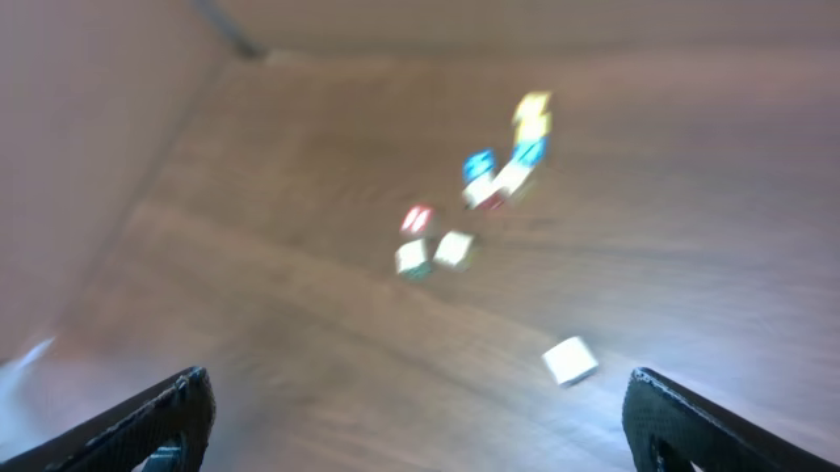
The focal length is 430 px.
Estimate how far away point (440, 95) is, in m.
0.636
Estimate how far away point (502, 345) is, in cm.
43.9
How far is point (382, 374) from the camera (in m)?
0.483
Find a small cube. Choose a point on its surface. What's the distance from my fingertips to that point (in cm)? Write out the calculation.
Where the fingertips would meet: pixel (415, 390), depth: about 9.5 cm
Small cube: pixel (570, 359), depth: about 37.8 cm
Ahead = object depth - fingertip depth = 37.8 - 9.5 = 28.3 cm
Right of the fingertips: about 13.7 cm
Down from the fingertips: about 7.7 cm
Total distance = sqrt(ahead^2 + right^2 + down^2) = sqrt(28.3^2 + 13.7^2 + 7.7^2) = 32.4 cm
